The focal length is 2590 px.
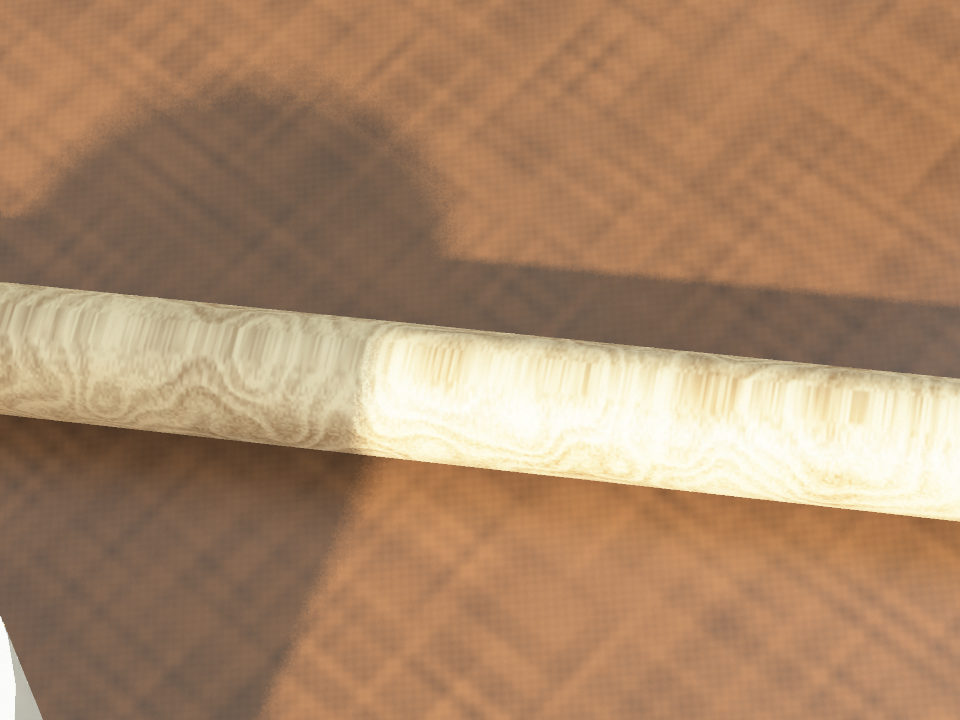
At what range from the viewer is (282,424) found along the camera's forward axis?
0.47m

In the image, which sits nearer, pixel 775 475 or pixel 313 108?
pixel 775 475

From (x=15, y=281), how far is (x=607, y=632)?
0.467ft

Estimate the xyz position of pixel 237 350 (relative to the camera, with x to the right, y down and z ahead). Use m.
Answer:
(-0.044, -0.002, 0.470)

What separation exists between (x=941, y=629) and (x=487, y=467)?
86 millimetres

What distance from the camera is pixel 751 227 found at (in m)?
0.50

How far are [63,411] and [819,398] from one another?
0.14m

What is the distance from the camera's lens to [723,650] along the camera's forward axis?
17.97 inches

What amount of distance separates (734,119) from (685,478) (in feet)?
0.29

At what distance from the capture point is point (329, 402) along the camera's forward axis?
466 millimetres

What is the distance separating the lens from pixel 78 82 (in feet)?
1.76

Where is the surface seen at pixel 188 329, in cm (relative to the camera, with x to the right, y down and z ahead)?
(-5.3, -0.6, 47.4)

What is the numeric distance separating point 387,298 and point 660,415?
0.237ft

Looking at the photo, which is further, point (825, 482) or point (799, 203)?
point (799, 203)

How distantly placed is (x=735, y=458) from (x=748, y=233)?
0.206 feet

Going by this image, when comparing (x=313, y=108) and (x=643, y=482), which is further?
(x=313, y=108)

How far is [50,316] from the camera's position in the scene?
0.48 metres

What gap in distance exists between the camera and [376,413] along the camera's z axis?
1.525 feet

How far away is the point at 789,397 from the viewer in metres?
0.45

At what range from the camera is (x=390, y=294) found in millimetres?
502

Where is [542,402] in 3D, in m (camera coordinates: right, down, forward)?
(0.011, 0.008, 0.458)
